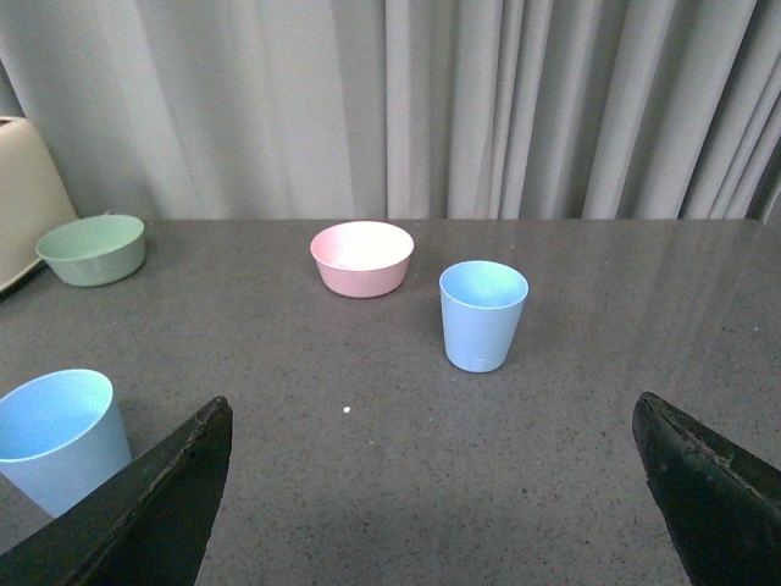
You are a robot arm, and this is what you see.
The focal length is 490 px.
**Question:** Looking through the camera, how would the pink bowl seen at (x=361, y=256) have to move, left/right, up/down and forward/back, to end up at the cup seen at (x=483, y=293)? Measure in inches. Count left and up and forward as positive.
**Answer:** -5.1, -2.0, -6.5

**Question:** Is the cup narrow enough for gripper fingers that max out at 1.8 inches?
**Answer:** no

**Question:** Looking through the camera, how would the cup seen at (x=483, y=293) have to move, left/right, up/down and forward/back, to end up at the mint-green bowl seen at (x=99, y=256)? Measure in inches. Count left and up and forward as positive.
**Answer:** 17.3, 1.8, 4.1

